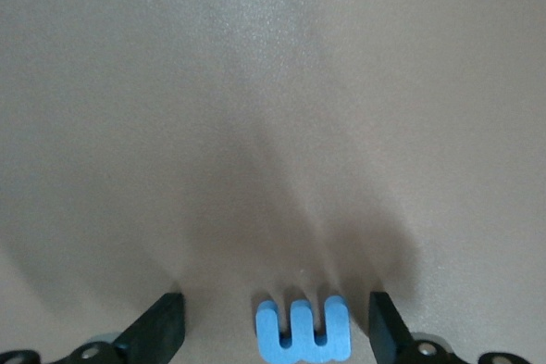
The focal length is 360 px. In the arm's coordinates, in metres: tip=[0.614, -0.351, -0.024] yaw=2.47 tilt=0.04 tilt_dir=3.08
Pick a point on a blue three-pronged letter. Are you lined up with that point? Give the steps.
Blue three-pronged letter: pixel (304, 332)
Where the gripper would land: (276, 315)
Gap right in the image ≈ 0.011 m
Gap up in the image ≈ 0.004 m
Image right, in the arm's axes = (cos(yaw), sin(yaw)) = (cos(2.47), sin(2.47)) = (-0.783, 0.622)
Image up, in the arm's axes = (-sin(yaw), cos(yaw)) = (-0.622, -0.783)
Move = gap right * image right + gap up * image up = 0.011 * (-0.783, 0.622) + 0.004 * (-0.622, -0.783) = (-0.011, 0.004) m
New position = tip + move = (0.614, -0.351) + (-0.011, 0.004) = (0.603, -0.347) m
Distance to move = sqrt((-0.011)^2 + 0.004^2) = 0.012 m
Lined up (within 0.02 m)? 0.012 < 0.02, so yes
